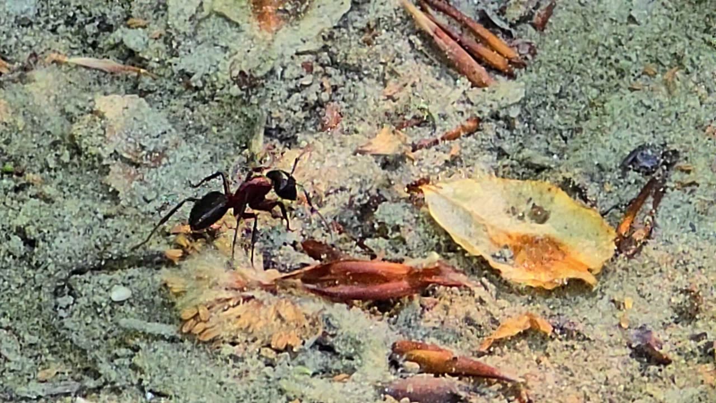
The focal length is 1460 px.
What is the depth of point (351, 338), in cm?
10.2
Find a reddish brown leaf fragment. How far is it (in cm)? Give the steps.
Location: (373, 280)
Edge pixels: (283, 278), (467, 278)
Apparent size = 467 - 283 = 184 px
True size ≈ 1.3 cm
Depth = focal length × true size / apparent size = 1460 × 1.3 / 184 = 10.3 cm
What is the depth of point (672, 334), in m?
0.10
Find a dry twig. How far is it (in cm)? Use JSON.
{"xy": [98, 64], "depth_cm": 11.3}
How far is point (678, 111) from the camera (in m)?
0.11
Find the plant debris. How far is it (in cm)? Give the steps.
Location: (523, 229)
Edge pixels: (423, 193), (609, 257)
Apparent size = √((609 - 423)² + (257 - 193)²) = 197 px
True size ≈ 1.4 cm
Depth = focal length × true size / apparent size = 1460 × 1.4 / 197 = 10.4 cm
